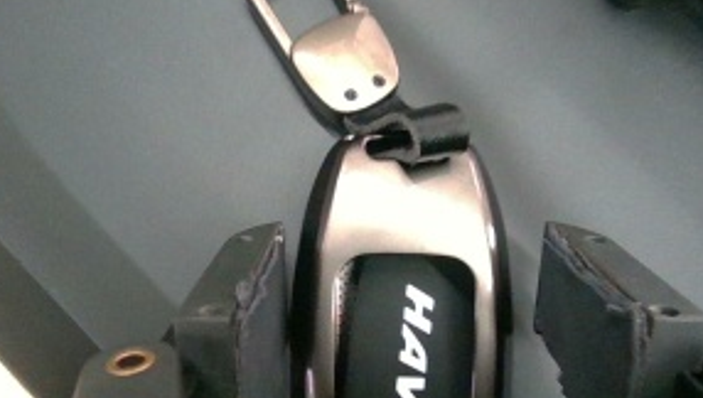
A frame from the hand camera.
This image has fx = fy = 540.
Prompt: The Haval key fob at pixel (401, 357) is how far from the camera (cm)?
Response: 8.1

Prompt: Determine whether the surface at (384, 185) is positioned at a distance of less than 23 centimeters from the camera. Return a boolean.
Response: True

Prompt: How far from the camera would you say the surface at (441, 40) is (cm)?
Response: 12.5

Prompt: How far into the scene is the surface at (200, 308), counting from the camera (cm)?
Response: 6.7

